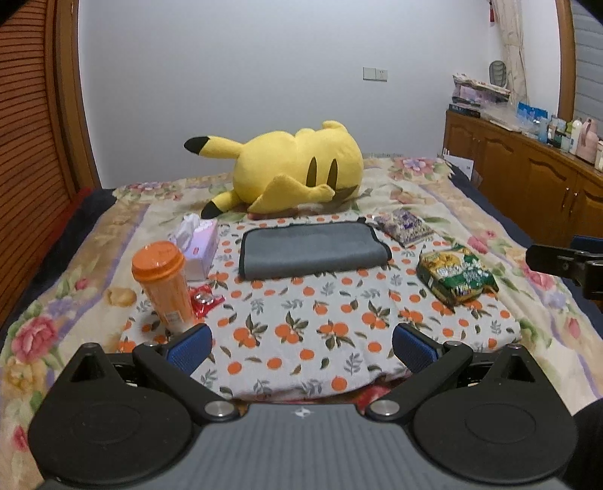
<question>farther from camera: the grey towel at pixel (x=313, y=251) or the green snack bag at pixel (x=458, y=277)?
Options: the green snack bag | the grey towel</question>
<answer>the grey towel</answer>
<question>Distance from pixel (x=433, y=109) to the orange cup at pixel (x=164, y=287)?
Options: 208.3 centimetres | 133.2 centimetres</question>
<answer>208.3 centimetres</answer>
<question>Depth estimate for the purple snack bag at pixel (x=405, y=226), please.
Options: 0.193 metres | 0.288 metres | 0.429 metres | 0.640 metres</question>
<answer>0.640 metres</answer>
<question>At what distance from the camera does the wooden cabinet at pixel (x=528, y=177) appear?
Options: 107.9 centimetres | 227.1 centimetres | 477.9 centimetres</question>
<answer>107.9 centimetres</answer>
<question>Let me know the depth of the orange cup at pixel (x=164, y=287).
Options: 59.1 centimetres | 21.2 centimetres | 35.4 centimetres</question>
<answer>35.4 centimetres</answer>
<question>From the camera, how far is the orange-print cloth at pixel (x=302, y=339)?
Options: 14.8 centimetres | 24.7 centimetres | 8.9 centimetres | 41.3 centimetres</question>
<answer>41.3 centimetres</answer>
